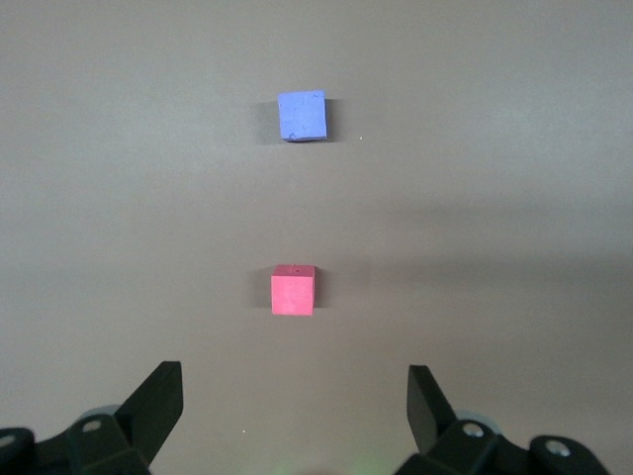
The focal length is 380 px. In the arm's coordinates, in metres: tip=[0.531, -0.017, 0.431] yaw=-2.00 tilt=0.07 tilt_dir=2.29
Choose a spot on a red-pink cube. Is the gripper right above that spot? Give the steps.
Red-pink cube: pixel (291, 281)
Spot straight below the gripper: (321, 238)
Gap right in the picture ≈ -0.043 m
Gap up in the picture ≈ -0.054 m
Picture right, in the arm's axes = (cos(yaw), sin(yaw)) = (cos(-2.00), sin(-2.00)) = (-0.416, -0.909)
Picture up, in the arm's axes = (-sin(yaw), cos(yaw)) = (0.909, -0.416)
Move = gap right · picture right + gap up · picture up = -0.043 · (-0.416, -0.909) + (-0.054) · (0.909, -0.416) = (-0.031, 0.062) m
Goal = tip + move = (0.531, -0.017) + (-0.031, 0.062) = (0.500, 0.045) m
Length of the move = √((-0.031)² + 0.062²) = 0.069 m
Lined up (within 0.02 m)? 0.069 ≥ 0.02, so no
